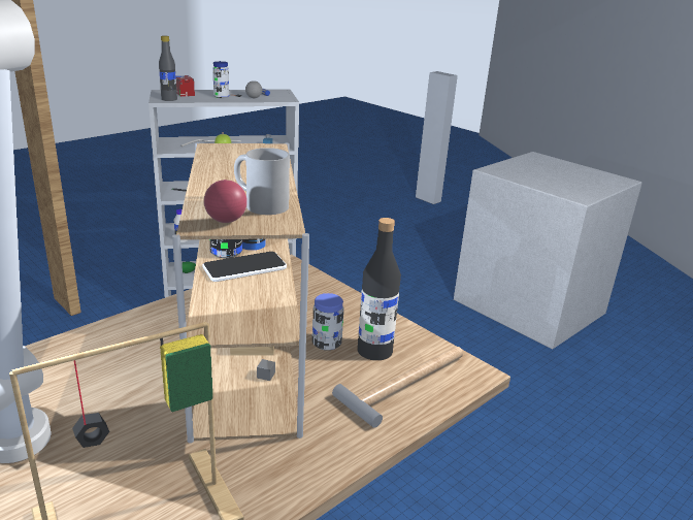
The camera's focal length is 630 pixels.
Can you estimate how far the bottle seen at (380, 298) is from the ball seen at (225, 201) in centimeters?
44.9 cm.
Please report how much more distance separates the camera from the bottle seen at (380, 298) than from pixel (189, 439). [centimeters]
18.8 cm.
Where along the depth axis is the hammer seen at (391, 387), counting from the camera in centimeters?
121.6 cm.
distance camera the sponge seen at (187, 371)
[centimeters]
83.7 cm.
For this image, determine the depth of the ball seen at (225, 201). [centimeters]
92.1 cm.
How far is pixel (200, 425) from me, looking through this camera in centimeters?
111.0 cm.
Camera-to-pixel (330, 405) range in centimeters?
119.0 cm.
